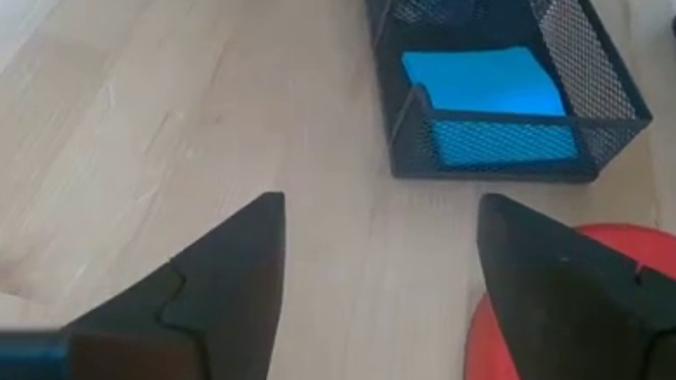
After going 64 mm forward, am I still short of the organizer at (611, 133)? yep
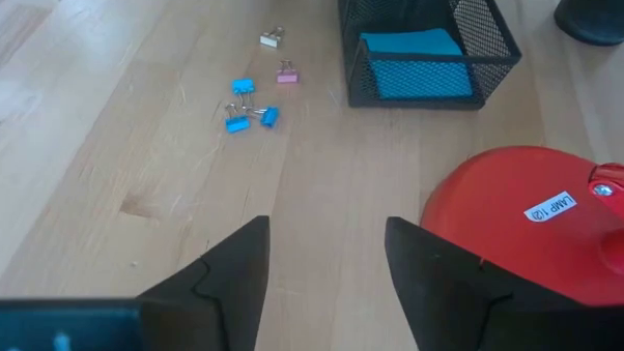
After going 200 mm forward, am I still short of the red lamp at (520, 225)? nope
